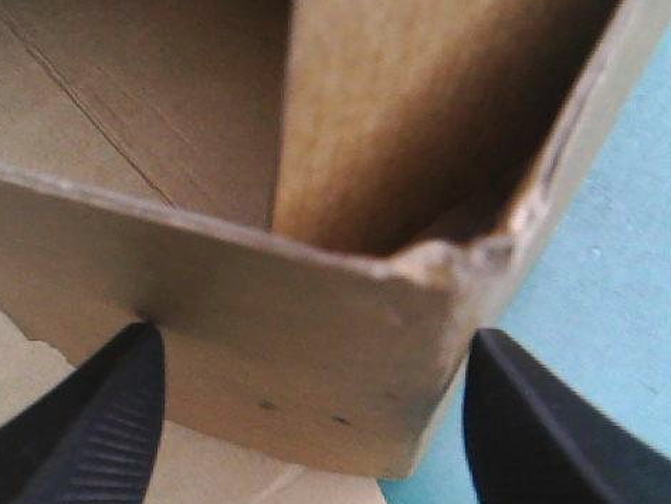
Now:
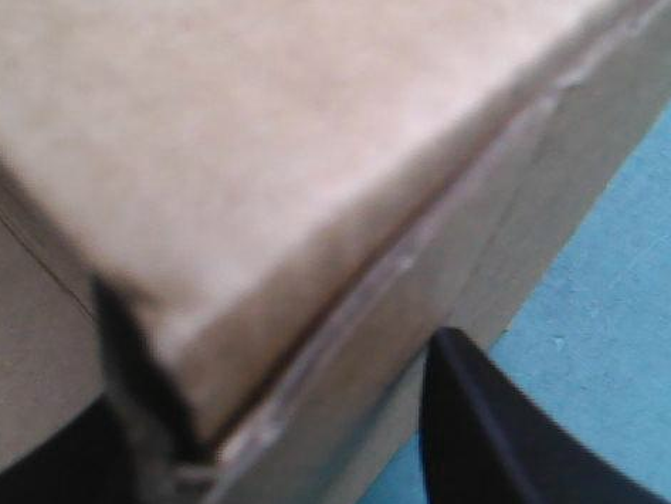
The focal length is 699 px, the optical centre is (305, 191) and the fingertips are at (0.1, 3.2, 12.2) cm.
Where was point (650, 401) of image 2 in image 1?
out of view
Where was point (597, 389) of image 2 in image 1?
[630, 295]
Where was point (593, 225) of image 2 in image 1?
[631, 150]
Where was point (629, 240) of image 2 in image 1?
[664, 165]
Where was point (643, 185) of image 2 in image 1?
out of view
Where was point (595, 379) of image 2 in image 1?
[628, 286]
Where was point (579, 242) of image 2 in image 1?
[617, 165]
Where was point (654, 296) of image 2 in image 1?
out of view
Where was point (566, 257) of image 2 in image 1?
[605, 177]
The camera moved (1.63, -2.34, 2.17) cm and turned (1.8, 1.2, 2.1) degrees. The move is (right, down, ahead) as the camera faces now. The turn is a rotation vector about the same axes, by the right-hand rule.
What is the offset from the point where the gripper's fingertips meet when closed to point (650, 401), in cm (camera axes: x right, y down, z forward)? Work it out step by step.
Match in image 1: out of view, so can't triangulate
Depth by eye ≈ 22.3 cm
Right of the camera = (x - centre x) × depth / focal length = (650 - 305) × 22.3 / 699 = 11.0 cm
Down from the camera = (y - centre y) × depth / focal length = (401 - 191) × 22.3 / 699 = 6.7 cm
From the fingertips = (right, down, depth) - fingertips = (11.0, 6.7, 22.3) - (0.1, 3.2, 12.2) = (10.9, 3.5, 10.1) cm
Between the fingers? no
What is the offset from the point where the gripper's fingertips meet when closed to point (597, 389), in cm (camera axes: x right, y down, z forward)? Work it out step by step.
Match in image 1: (630, 295)
Lens distortion: small
Without the rotation = (630, 295) rotated by (-1.8, -1.2, -2.1) degrees = (618, 305)
Disparity in y = 305 - 389 = -84 px
Pixels from centre = 305 - 191 = 114 px
Depth = (focal length × move down - pixels from centre × move ahead) / disparity = (699 × (-2.34) - 114 × 2.17) / (-84) = (-1635.66 - 247.38) / (-84) = -1883.04 / (-84) = 22.4 cm
Right of the camera = (x - centre x) × depth / focal length = (597 - 305) × 22.4 / 699 = 9.4 cm
Down from the camera = (y - centre y) × depth / focal length = (389 - 191) × 22.4 / 699 = 6.3 cm
From the fingertips = (right, down, depth) - fingertips = (9.4, 6.3, 22.4) - (0.1, 3.2, 12.2) = (9.3, 3.1, 10.2) cm
Between the fingers? no
